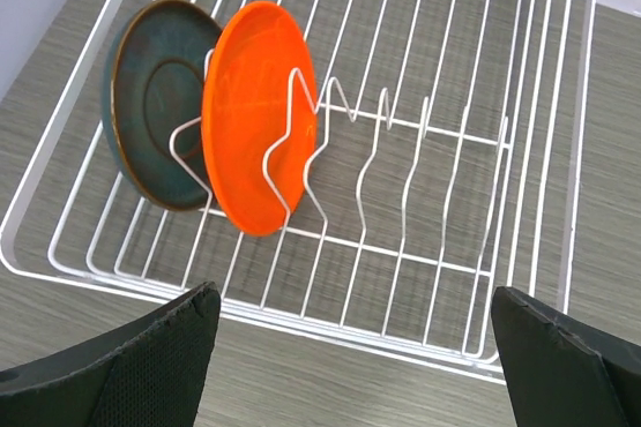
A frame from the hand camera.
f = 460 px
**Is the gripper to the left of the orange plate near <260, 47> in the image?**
no

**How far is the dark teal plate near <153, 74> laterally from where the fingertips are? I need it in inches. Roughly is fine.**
left 5 inches

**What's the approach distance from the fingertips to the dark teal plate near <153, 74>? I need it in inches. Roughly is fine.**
about 7 inches

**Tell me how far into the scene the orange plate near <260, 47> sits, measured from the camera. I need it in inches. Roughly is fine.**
about 11 inches

